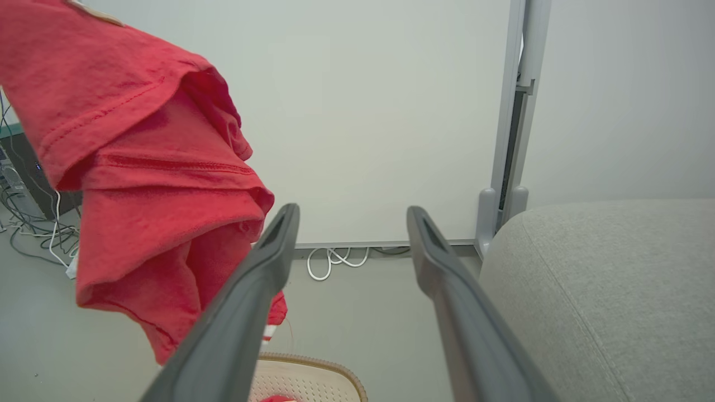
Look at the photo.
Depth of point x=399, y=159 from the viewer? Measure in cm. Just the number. 69.7
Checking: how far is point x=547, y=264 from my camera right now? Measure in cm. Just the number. 32.8
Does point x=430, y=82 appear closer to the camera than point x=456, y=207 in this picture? yes
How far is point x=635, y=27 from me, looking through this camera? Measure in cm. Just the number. 50.7
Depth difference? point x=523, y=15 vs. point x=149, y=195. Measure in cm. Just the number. 39.3
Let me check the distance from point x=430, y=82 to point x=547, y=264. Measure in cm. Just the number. 44.6
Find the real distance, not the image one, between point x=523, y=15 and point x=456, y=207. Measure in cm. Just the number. 45.1
